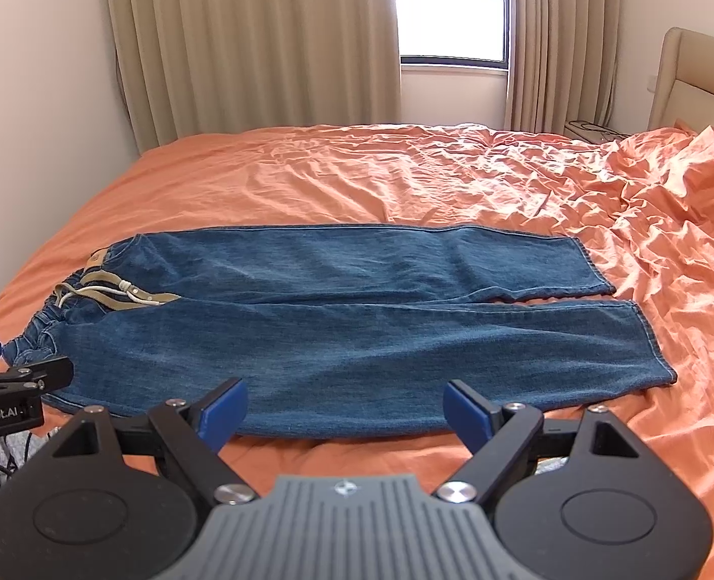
Of point (538, 172) and point (555, 70), the lower depth value goes to point (538, 172).
Point (117, 353) has a depth from the camera of 0.412 m.
Of the orange sheet near (453, 176) and point (544, 371), the more distant from the viewpoint is the orange sheet near (453, 176).
From the lens, point (650, 166) is about 0.882 m away.
The depth of point (558, 19) is 1.261 m.
